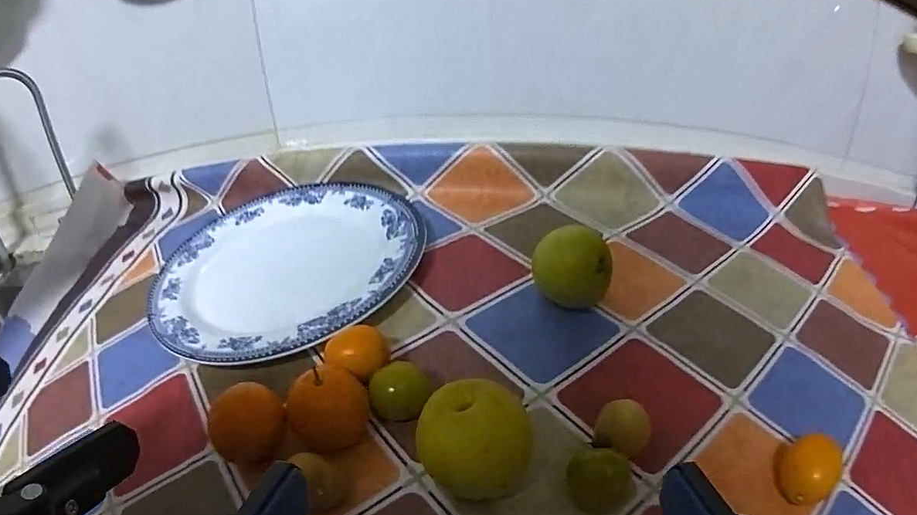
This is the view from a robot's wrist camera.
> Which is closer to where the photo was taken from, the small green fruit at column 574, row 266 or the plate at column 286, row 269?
small green fruit
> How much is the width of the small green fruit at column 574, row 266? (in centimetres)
4.8
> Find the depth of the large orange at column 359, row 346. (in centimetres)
23.7
